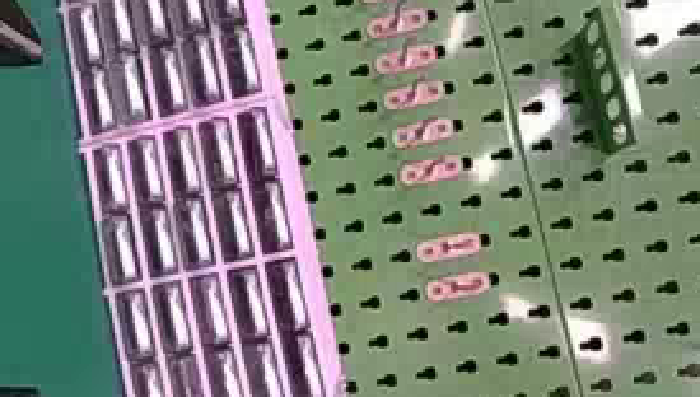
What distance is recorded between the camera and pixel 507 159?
72.3cm

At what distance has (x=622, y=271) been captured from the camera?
2.281 ft

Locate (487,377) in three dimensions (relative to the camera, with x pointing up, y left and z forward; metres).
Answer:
(-0.222, -0.168, 0.688)

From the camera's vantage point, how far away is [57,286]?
48.5cm

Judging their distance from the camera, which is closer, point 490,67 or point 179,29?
point 179,29

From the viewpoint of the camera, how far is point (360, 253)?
2.335ft

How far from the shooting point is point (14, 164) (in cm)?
46.8

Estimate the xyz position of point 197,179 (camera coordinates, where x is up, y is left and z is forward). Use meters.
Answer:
(0.020, 0.162, 0.571)

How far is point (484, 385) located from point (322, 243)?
0.877 ft

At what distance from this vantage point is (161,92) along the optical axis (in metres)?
0.585

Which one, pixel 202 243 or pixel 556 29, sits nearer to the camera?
pixel 202 243

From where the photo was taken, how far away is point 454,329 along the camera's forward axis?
0.702 meters

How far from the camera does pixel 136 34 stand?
58.9 cm

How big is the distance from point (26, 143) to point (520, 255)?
0.569m

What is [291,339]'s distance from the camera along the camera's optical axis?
0.551 m

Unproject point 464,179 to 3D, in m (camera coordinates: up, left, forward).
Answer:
(0.023, -0.142, 0.717)

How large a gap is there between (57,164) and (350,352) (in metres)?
0.414

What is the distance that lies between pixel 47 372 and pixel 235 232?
0.724 feet

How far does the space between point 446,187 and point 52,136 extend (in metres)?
0.465

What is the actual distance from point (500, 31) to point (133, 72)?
45.7 cm
